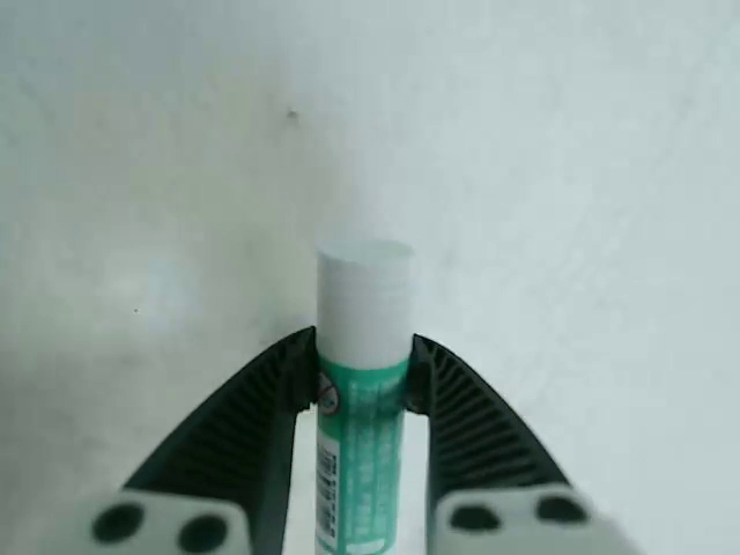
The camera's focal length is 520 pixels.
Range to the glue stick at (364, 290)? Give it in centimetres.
I'd estimate 11.5 centimetres.
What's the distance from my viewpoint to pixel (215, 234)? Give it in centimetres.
15.3 centimetres from the camera.
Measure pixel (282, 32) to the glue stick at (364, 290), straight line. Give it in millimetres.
About 80 millimetres, straight-line.
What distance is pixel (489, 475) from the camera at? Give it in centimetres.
It's 8.6 centimetres away.
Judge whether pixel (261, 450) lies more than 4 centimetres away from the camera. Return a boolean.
True
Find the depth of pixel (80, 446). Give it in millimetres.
It's about 162 millimetres away.
